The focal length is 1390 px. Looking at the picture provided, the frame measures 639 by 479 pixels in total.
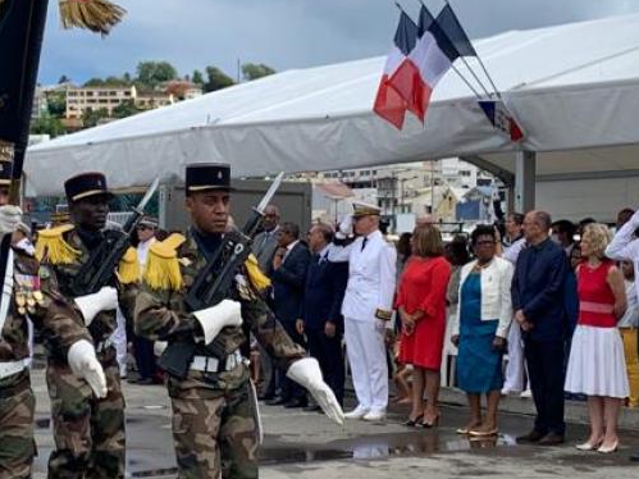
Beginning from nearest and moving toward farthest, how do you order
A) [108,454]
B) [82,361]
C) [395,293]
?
[82,361] → [108,454] → [395,293]

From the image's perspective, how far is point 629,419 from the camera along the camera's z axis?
1300 centimetres

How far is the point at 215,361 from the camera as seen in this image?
20.6ft

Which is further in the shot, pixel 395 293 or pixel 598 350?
pixel 395 293

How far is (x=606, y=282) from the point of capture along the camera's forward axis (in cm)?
1144

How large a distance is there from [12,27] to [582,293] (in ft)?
23.5

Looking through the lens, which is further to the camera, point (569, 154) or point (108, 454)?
point (569, 154)

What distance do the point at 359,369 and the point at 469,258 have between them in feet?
6.02

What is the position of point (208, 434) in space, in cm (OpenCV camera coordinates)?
(-49, 86, 613)

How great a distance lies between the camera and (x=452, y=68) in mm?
14478

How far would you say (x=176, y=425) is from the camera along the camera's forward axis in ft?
20.4

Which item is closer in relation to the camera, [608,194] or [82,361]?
[82,361]

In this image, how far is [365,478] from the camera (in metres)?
9.94

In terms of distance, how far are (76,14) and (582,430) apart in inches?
339

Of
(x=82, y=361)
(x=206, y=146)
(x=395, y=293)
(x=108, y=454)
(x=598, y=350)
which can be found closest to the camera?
(x=82, y=361)

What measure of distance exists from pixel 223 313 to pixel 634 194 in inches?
481

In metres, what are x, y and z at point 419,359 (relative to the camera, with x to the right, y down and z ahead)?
(0.92, 1.11, 13.01)

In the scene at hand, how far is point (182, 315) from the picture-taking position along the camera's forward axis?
247 inches

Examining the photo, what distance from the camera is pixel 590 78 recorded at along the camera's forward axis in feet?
42.9

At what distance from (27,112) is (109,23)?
20.5 inches

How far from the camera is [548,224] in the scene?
12.0 m

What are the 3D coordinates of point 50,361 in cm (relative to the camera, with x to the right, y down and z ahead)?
(-139, 63, 712)

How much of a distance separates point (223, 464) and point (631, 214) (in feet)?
27.8
